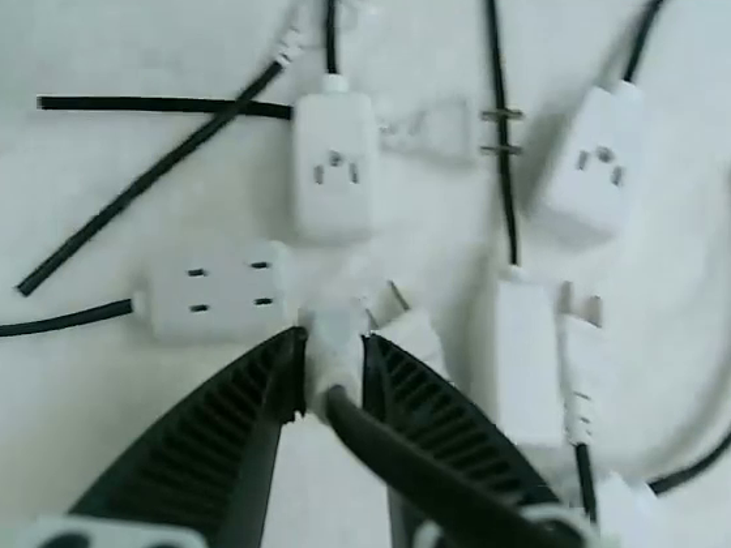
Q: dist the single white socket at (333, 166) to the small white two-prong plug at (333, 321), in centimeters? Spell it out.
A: Eight centimetres
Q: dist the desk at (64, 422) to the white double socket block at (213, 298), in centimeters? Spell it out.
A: Seven centimetres
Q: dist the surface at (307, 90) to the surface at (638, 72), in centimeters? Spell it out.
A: Thirteen centimetres
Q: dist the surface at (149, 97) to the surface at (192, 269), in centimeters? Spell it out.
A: Seven centimetres
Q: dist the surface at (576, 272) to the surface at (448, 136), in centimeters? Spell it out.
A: Seven centimetres
